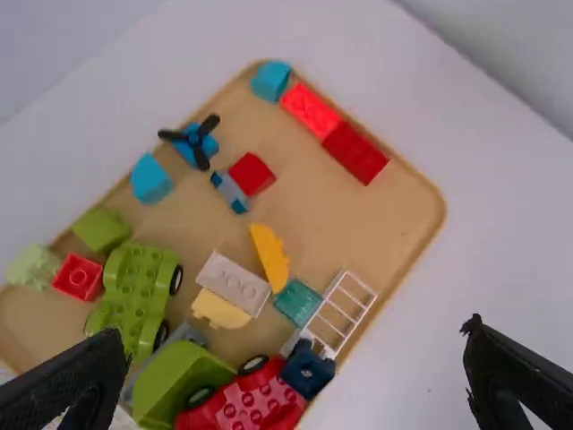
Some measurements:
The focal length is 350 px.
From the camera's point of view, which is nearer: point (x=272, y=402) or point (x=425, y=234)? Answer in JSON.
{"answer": "point (x=272, y=402)"}

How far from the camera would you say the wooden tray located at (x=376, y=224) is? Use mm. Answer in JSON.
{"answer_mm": 359}

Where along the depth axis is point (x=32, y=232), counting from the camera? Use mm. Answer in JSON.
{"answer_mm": 320}

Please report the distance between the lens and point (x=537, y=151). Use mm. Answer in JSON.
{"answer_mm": 410}

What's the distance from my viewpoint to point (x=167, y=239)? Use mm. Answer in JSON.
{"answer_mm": 331}

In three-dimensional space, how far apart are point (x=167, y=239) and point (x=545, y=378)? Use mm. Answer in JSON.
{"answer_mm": 314}

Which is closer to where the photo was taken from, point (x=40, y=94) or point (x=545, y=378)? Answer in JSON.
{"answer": "point (x=545, y=378)"}

